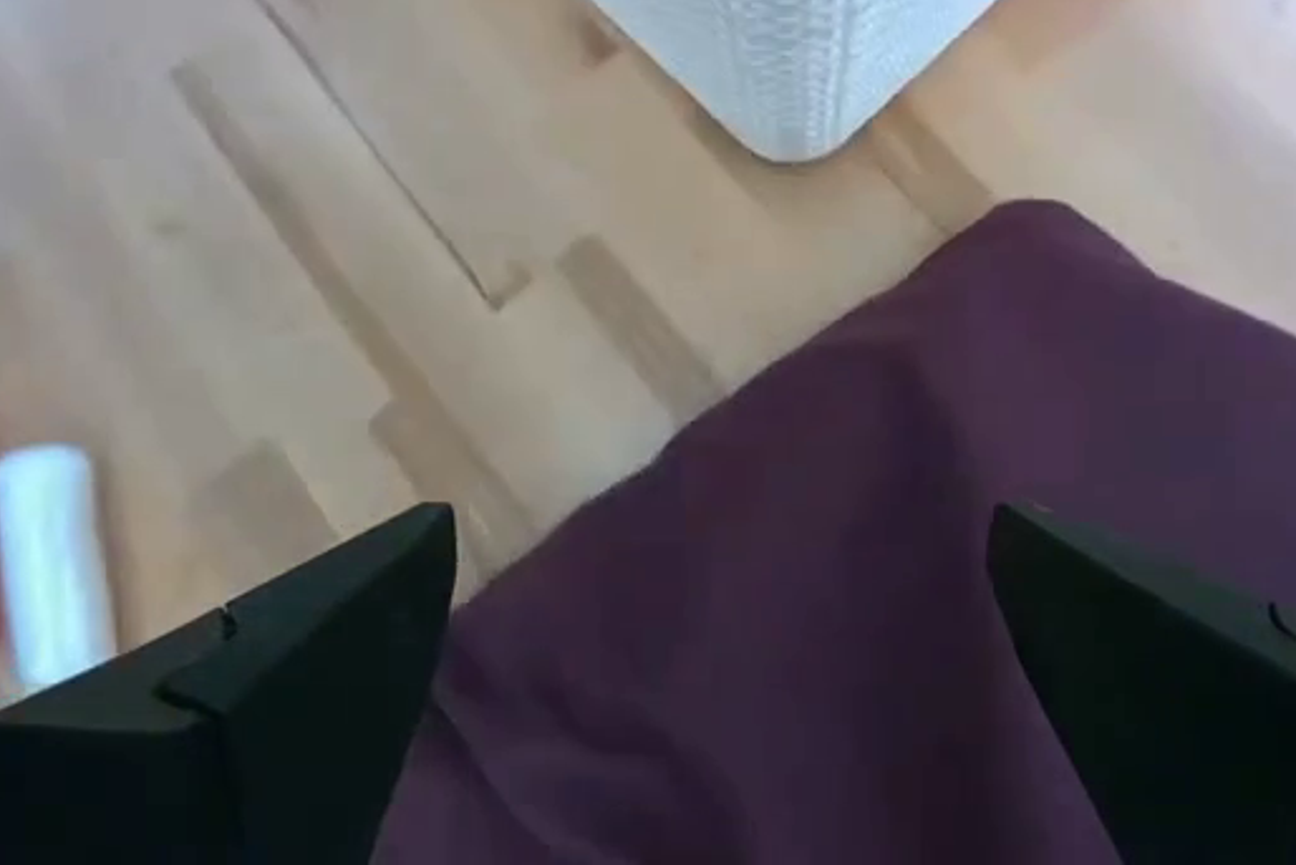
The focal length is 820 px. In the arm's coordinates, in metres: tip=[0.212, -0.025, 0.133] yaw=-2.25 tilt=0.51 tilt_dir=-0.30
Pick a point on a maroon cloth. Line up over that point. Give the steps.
Maroon cloth: pixel (734, 692)
Going straight down, the gripper lands at: (793, 530)
Offset right in the image ≈ -0.015 m
Offset up in the image ≈ -0.040 m
Image right, in the arm's axes = (cos(yaw), sin(yaw)) = (cos(-2.25), sin(-2.25)) = (-0.628, -0.778)
Image up, in the arm's axes = (-sin(yaw), cos(yaw)) = (0.778, -0.628)
Move = offset right · image right + offset up · image up = -0.015 · (-0.628, -0.778) + (-0.040) · (0.778, -0.628) = (-0.022, 0.037) m
New position = tip + move = (0.212, -0.025) + (-0.022, 0.037) = (0.190, 0.012) m
Length of the move = √((-0.022)² + 0.037²) = 0.043 m
Lined up to begin with (within 0.02 m)? 0.043 ≥ 0.02, so no
